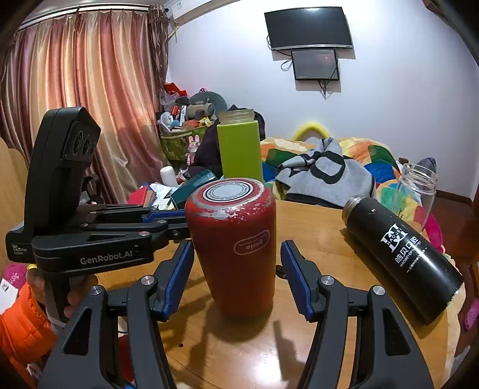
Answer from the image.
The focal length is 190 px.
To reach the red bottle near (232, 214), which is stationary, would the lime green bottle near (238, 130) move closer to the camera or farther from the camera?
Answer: Closer.
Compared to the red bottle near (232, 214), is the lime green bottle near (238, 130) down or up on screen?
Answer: Up.
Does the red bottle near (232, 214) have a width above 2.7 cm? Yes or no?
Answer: Yes.
